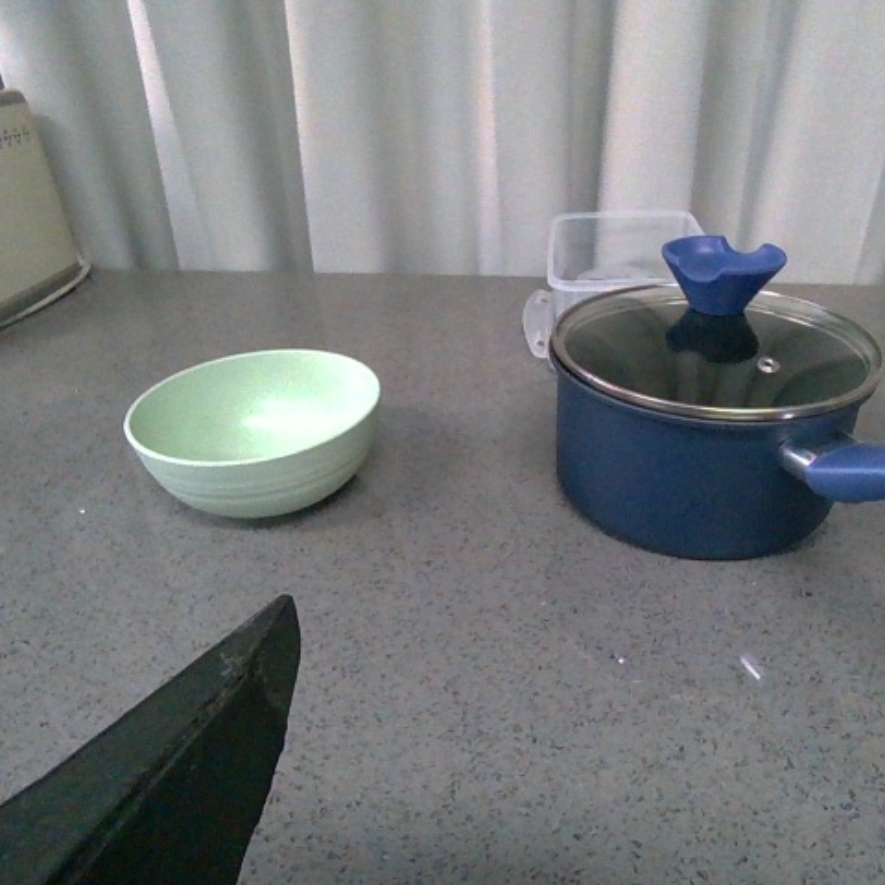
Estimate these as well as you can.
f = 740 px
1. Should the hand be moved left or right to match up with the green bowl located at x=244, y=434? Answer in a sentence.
Horizontally, the green bowl is offset from the gripper to the left.
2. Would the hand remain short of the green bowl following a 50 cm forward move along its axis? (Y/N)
N.
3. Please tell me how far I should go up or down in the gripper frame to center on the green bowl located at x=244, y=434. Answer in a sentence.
The gripper's vertical error to the green bowl located at x=244, y=434, expressed in its own frame, is 14.8 cm down.
